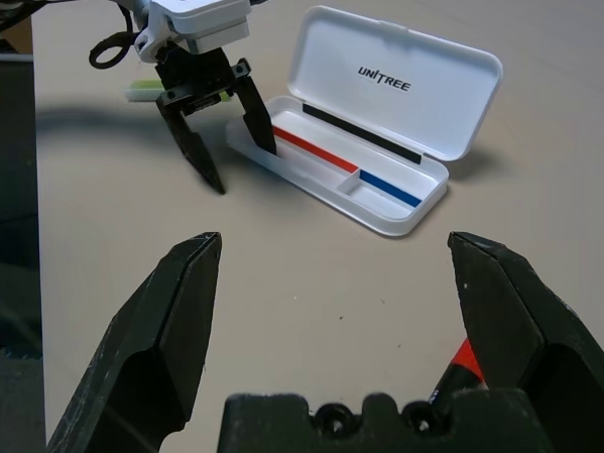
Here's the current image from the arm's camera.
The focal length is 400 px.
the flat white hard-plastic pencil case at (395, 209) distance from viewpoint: 297 millimetres
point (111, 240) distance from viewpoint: 287 millimetres
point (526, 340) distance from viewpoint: 81 millimetres
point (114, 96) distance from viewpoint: 432 millimetres
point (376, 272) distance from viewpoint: 261 millimetres
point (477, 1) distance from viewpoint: 635 millimetres
